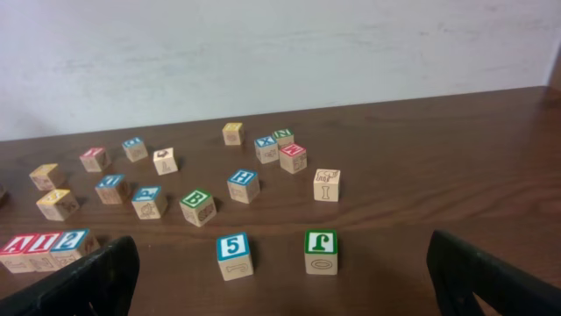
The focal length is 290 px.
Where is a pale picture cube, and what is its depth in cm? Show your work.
Location: (197, 205)
Endpoints: (185, 217), (212, 196)
Size in pixels = sqrt((212 - 185)^2 + (217 - 196)^2) = 34 px
True size: about 4.2 cm
Distance from the camera = focal length * true size / size in pixels = 290 * 4.2 / 34 = 35.8 cm
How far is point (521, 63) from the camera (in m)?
0.598
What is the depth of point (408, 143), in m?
0.462
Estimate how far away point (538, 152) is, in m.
0.410
